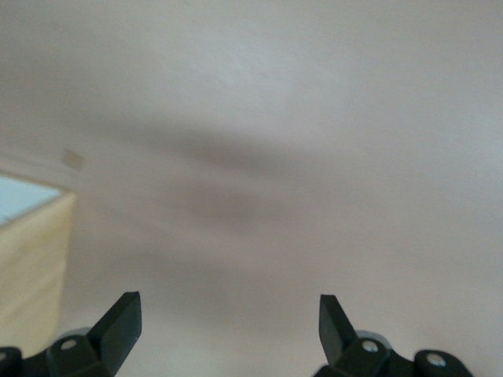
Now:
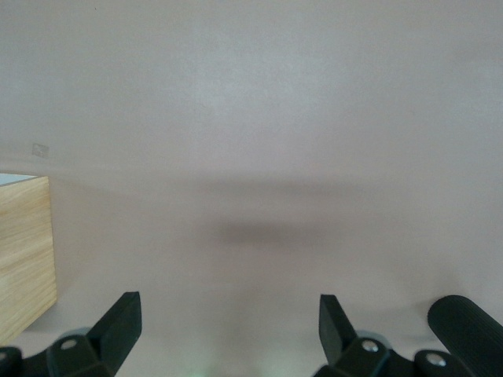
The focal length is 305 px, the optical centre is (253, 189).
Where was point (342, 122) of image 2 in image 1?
[432, 197]
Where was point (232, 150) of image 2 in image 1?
[308, 204]
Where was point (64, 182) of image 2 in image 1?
[96, 202]
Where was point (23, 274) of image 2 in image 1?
[30, 315]
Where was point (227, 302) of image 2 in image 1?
[257, 359]
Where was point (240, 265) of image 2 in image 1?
[281, 324]
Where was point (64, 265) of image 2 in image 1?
[73, 295]
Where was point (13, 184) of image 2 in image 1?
[41, 208]
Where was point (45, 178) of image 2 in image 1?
[72, 195]
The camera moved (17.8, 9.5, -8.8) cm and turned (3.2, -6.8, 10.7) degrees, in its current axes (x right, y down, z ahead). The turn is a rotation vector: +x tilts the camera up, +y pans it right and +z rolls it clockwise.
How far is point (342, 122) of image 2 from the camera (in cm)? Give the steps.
Same point in image 1: (432, 197)
Lens distortion: small
Without the rotation = (432, 197) rotated by (-3.2, 6.8, -10.7) degrees = (484, 176)
Disparity in x = 484 − 342 = 142 px
Pixels from centre = 484 − 253 = 231 px
Depth = (focal length × move right − pixels from centre × move ahead) / disparity = (305 × 17.8 − 231 × (-8.8)) / 142 = (5429 − (-2032.8)) / 142 = 7461.8 / 142 = 52.5 cm
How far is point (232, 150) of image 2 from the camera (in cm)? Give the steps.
Same point in image 1: (308, 204)
Lens distortion: small
Without the rotation = (308, 204) rotated by (-3.2, 6.8, -10.7) degrees = (350, 207)
Disparity in x = 350 − 232 = 118 px
Pixels from centre = 350 − 253 = 97 px
Depth = (focal length × move right − pixels from centre × move ahead) / disparity = (305 × 17.8 − 97 × (-8.8)) / 118 = (5429 − (-853.6)) / 118 = 6282.6 / 118 = 53.2 cm
